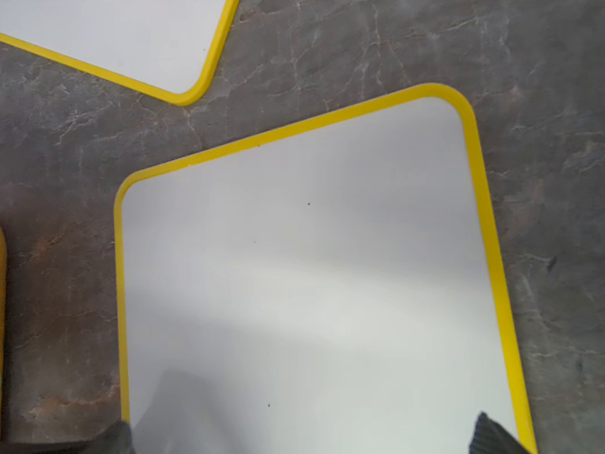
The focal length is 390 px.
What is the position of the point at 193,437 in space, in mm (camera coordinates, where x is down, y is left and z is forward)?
(107, 59, 209)

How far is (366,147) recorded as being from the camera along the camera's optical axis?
188mm

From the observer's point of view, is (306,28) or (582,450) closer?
(582,450)

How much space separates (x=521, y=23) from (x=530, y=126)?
4.2 centimetres

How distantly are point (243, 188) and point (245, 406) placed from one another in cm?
10.7

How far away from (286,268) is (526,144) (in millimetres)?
119

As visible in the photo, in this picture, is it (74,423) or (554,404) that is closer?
(554,404)

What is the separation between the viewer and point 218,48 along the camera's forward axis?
8.90 inches

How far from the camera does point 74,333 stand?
25.3 cm

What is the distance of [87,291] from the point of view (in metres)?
0.252

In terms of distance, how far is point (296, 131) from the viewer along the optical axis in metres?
0.203

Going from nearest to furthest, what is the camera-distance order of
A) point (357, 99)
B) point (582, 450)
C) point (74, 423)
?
point (582, 450) < point (357, 99) < point (74, 423)

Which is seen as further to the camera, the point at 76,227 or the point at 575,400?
the point at 76,227

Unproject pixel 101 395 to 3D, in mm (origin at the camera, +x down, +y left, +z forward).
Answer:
(97, 125, 239)

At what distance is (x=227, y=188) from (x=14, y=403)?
218 millimetres

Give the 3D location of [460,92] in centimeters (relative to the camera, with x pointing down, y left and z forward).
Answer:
(-5.6, -7.1, 17.4)

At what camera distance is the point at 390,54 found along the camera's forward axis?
188mm

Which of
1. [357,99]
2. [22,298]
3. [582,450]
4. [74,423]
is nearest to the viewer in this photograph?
[582,450]

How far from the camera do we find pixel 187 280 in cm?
22.1

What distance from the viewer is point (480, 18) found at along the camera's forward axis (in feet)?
0.570

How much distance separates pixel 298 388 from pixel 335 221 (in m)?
0.078

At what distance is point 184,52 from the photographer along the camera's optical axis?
236 millimetres

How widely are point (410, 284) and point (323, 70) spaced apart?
0.361 ft
